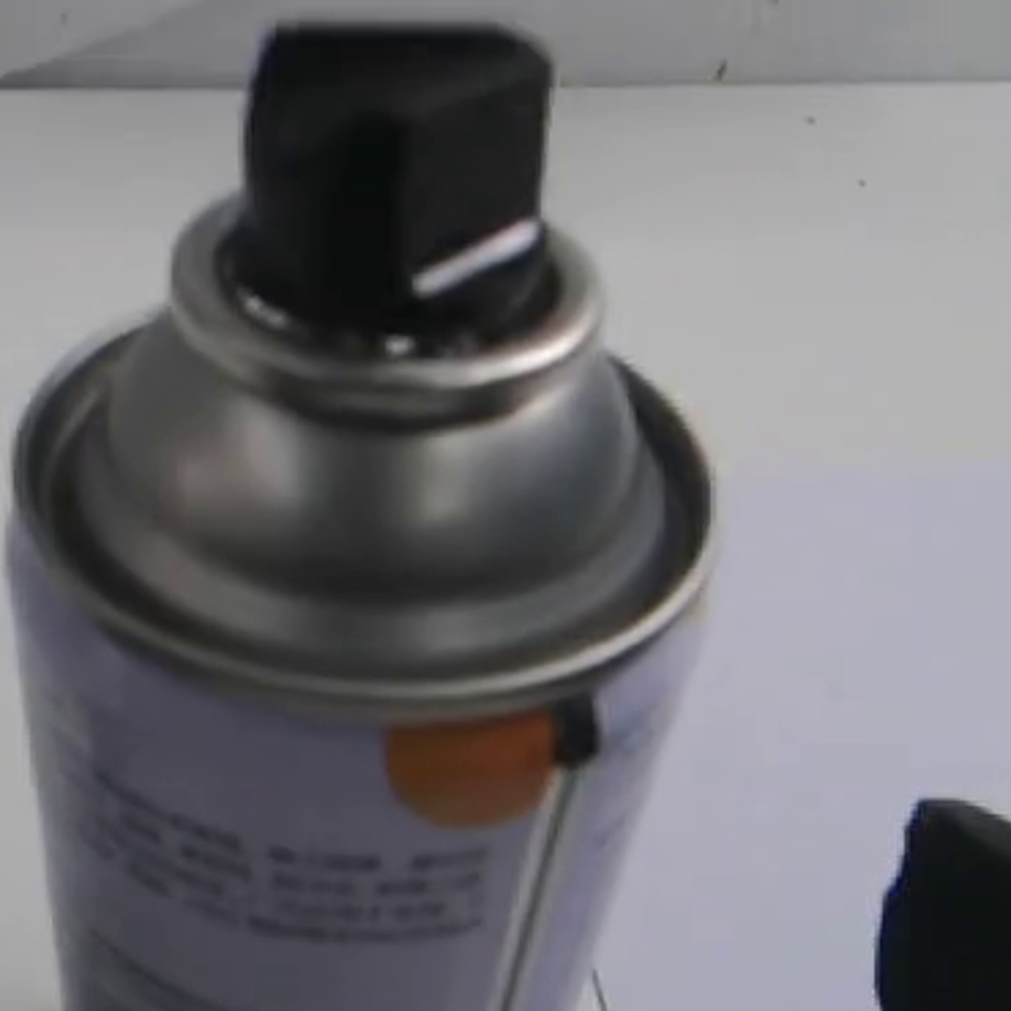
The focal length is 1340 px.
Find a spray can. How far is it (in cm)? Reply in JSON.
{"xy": [362, 534], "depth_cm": 9.2}
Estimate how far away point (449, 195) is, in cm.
8.6
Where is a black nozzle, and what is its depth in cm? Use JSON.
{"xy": [392, 137], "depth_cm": 8.2}
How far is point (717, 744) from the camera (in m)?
0.266
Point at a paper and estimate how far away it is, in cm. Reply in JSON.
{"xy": [993, 635], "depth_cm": 29.5}
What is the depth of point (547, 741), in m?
0.095
